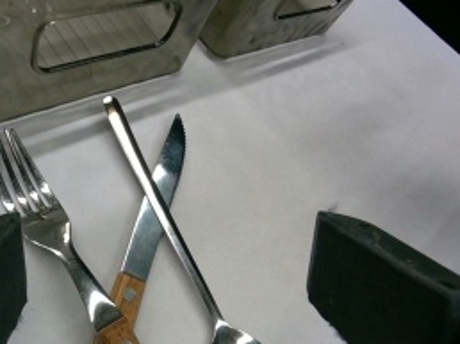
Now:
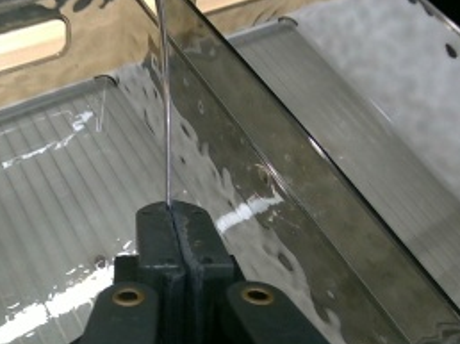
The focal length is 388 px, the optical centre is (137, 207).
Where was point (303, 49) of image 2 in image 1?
out of view
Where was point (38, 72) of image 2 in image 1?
out of view
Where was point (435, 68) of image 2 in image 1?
out of view
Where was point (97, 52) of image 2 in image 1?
out of view
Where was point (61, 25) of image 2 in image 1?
out of view
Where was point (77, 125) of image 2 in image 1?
out of view
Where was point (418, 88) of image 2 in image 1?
out of view
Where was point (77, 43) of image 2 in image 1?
out of view
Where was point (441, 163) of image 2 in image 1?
out of view
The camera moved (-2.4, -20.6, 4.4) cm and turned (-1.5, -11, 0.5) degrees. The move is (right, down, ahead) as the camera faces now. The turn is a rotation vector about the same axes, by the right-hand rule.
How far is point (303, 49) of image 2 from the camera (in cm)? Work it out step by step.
In image 1: out of view, so can't triangulate
Depth by eye ≈ 32.9 cm
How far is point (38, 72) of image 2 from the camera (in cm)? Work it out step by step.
In image 1: out of view, so can't triangulate
Depth by eye ≈ 25.3 cm
